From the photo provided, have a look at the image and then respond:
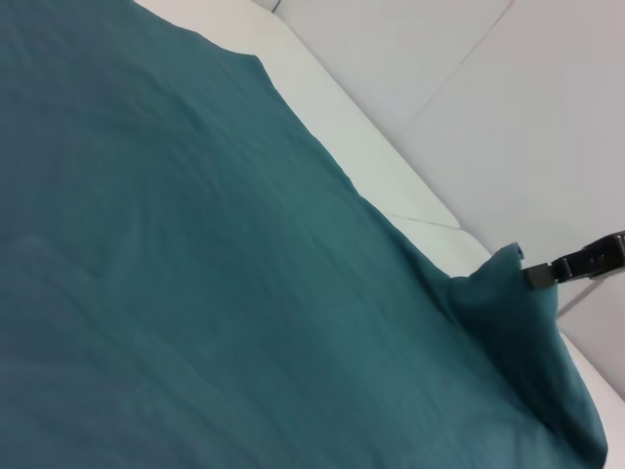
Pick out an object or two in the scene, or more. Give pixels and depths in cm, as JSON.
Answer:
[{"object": "shirt", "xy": [196, 244], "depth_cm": 39.6}]

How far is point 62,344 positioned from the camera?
0.878ft

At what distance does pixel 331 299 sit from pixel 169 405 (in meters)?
0.200

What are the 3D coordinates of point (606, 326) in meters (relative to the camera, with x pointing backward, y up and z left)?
(-0.785, -0.115, -0.393)

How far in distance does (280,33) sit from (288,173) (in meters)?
0.541

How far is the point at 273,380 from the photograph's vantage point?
344mm

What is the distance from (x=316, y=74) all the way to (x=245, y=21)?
0.142 m

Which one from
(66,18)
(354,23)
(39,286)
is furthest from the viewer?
(354,23)

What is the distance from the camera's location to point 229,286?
38.5 cm

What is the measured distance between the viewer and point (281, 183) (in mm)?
562

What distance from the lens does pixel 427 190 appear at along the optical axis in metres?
0.917

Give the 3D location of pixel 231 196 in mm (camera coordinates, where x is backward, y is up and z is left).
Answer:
(-479, 34, 59)

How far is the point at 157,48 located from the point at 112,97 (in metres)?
0.151

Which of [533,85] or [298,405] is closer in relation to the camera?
[298,405]

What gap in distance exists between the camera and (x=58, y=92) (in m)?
0.427

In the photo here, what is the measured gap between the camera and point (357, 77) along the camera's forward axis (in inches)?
40.95

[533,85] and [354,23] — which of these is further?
[354,23]

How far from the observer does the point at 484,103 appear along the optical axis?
2.941 ft
